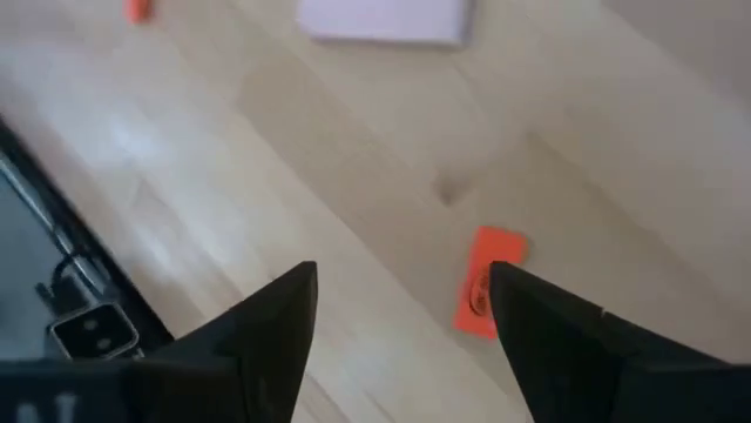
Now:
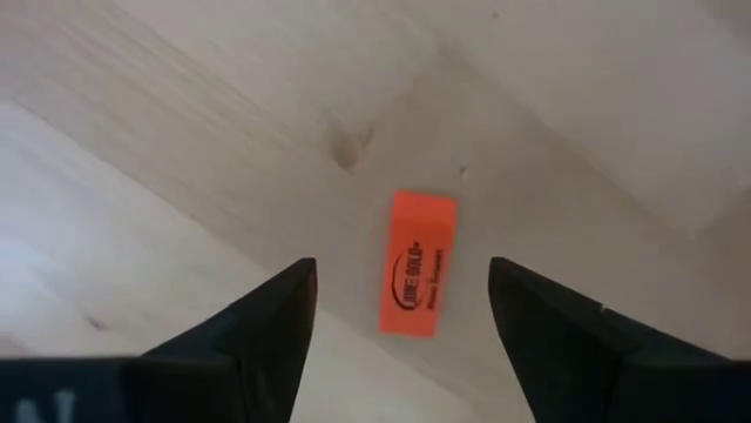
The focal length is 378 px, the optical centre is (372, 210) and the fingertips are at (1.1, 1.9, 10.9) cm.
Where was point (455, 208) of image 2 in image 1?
[523, 242]
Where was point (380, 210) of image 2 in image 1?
[468, 238]
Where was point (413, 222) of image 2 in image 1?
[489, 249]
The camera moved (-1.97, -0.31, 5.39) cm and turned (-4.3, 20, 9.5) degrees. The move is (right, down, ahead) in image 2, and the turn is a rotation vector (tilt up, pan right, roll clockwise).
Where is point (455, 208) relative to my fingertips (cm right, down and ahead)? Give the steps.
Match in image 1: (523, 242)
Lens distortion: small
With the camera's turn undone = (523, 242) rotated by (4.3, -20, -9.5) degrees = (385, 199)
Shift in x = 385 - 455 = -70 px
Pixels from centre = 385 - 372 = 13 px
Depth = (focal length * move right - pixels from centre * move ahead) / shift = (378 * (-1.97) - 13 * 5.39) / (-70) = (-744.66 - 70.07) / (-70) = -814.73 / (-70) = 11.6 cm
Right of the camera = (x - centre x) * depth / focal length = (455 - 372) * 11.6 / 378 = 2.5 cm
Down from the camera = (y - centre y) * depth / focal length = (208 - 210) * 11.6 / 378 = -0.1 cm
Offset = (right, down, depth) - fingertips = (2.5, -0.1, 11.6) - (1.1, 1.9, 10.9) = (1.4, -2.0, 0.7) cm
If I closed now, would that point be between the fingertips? maybe
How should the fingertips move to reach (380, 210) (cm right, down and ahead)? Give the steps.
Match in image 1: (468, 238)
Lens distortion: small
With the camera's turn undone = (468, 238) rotated by (4.3, -20, -9.5) degrees = (335, 204)
Shift in x = 335 - 380 = -45 px
Pixels from centre = 335 - 372 = -37 px
Depth = (focal length * move right - pixels from centre * move ahead) / shift = (378 * (-1.97) - (-37) * 5.39) / (-45) = (-744.66 - (-199.43)) / (-45) = -545.23 / (-45) = 12.1 cm
Right of the camera = (x - centre x) * depth / focal length = (380 - 372) * 12.1 / 378 = 0.3 cm
Down from the camera = (y - centre y) * depth / focal length = (210 - 210) * 12.1 / 378 = 0.0 cm
Offset = (right, down, depth) - fingertips = (0.3, 0.0, 12.1) - (1.1, 1.9, 10.9) = (-0.8, -1.9, 1.2) cm
If I closed now, would that point be between the fingertips? no
